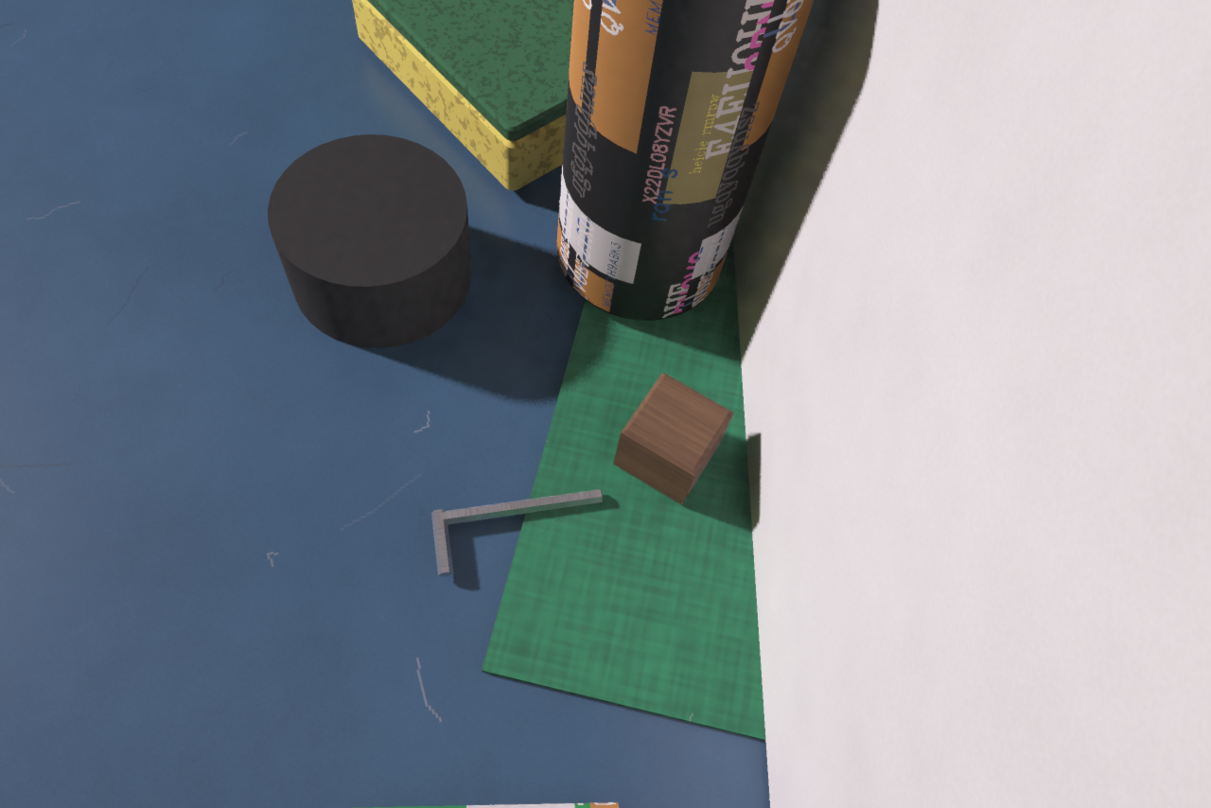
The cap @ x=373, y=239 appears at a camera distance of 248 millimetres.
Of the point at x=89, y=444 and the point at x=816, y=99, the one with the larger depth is the point at x=89, y=444.
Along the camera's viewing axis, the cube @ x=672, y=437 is 236 millimetres out.
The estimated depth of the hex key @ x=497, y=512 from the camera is 242 millimetres.
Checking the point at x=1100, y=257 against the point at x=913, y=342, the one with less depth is the point at x=1100, y=257.
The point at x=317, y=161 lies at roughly 259 millimetres from the camera.
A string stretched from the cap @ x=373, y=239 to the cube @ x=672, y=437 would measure 99 millimetres.
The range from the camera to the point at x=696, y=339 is 278 millimetres.
